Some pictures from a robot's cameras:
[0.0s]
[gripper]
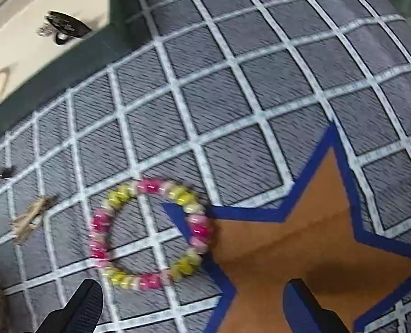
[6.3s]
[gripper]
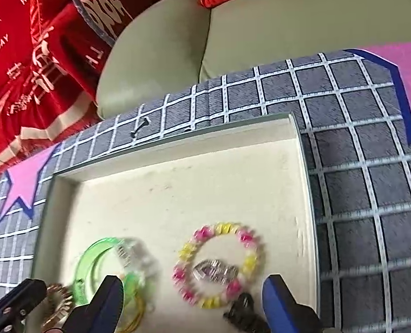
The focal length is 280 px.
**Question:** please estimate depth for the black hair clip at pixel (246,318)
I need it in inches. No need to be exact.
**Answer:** 6

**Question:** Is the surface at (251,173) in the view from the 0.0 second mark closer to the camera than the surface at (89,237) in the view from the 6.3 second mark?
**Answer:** Yes

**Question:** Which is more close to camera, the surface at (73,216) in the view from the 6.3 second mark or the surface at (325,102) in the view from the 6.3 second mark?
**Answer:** surface at (325,102) in the view from the 6.3 second mark

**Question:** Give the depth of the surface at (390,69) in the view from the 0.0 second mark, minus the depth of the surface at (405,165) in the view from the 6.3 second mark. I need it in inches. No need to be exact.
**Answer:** -2

